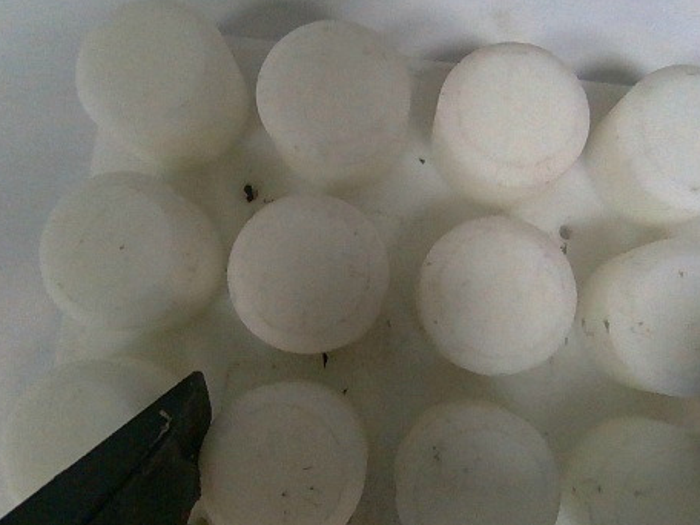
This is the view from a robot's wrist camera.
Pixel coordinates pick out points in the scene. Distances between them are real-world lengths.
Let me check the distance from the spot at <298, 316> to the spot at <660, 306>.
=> 5.9 centimetres
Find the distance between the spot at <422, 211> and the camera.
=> 11.5 centimetres
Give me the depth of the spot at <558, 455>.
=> 10.9 centimetres
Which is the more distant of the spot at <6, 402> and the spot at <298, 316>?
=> The spot at <6, 402>
